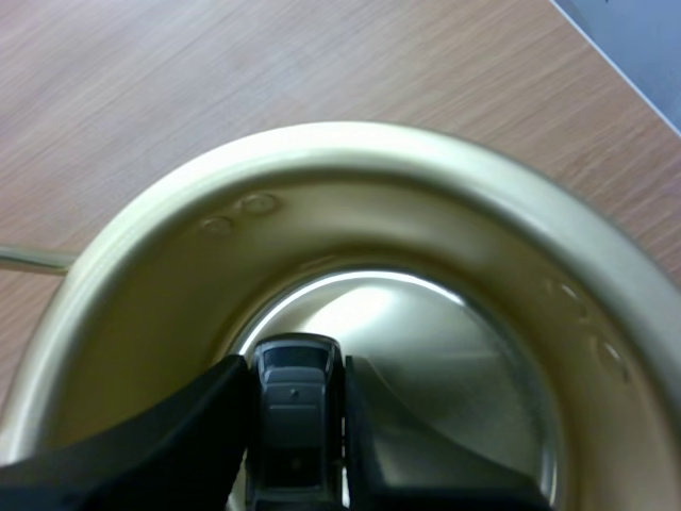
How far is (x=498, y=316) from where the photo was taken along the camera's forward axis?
13.4 cm

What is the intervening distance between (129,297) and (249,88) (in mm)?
122

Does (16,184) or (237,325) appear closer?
(237,325)

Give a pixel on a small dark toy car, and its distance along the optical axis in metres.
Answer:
(293, 409), 0.101 metres

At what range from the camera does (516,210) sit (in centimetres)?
7.9

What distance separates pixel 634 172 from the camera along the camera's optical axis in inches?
5.42

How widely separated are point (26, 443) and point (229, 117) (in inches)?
5.89

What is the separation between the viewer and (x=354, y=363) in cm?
11.0

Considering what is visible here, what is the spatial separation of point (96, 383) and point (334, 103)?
14.0cm

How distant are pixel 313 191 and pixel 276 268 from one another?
0.164ft

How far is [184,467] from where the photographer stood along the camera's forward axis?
0.072 meters

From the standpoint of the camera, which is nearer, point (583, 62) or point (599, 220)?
point (599, 220)

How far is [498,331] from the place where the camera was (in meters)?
0.135

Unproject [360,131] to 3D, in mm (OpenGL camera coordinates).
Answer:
(4, 29, -93)

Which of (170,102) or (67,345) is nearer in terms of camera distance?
(67,345)

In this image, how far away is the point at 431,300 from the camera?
145 mm

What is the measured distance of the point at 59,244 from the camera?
215 millimetres

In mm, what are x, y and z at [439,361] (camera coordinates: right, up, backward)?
(33, -35, -141)
